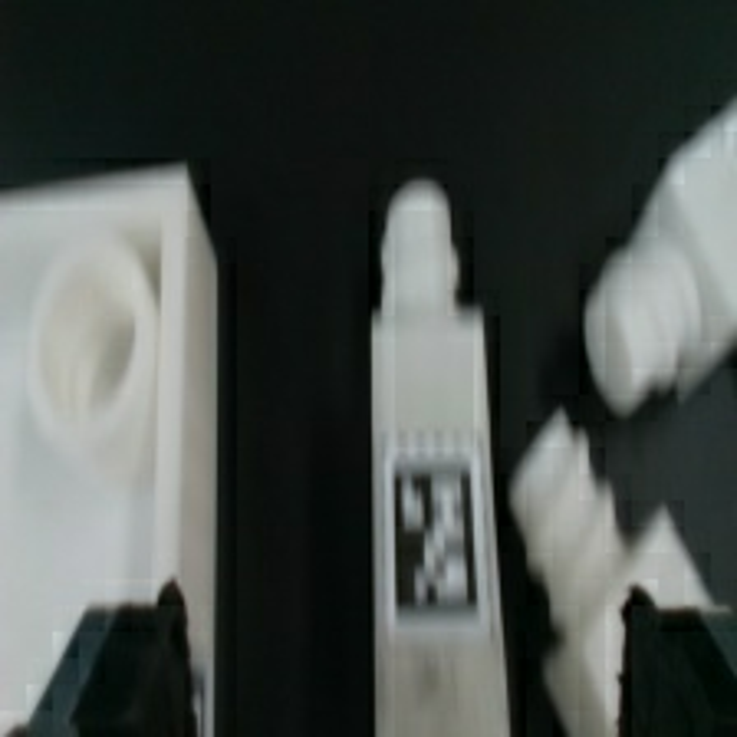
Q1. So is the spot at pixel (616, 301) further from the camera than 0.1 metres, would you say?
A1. yes

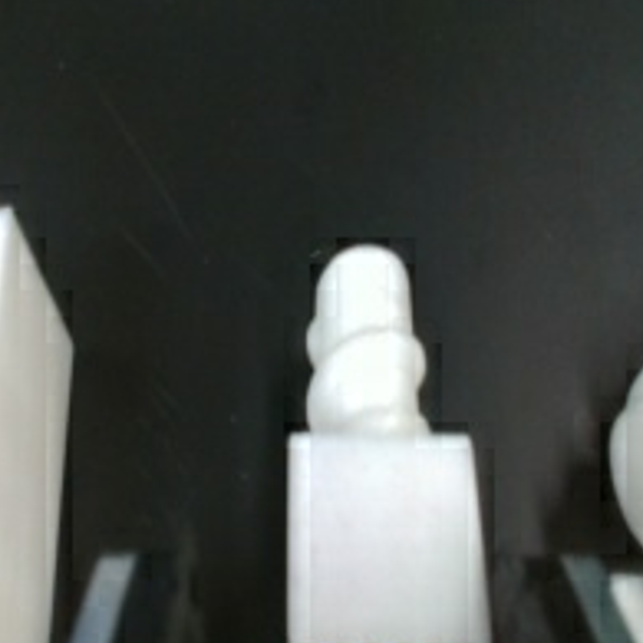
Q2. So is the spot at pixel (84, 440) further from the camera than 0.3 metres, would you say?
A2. no

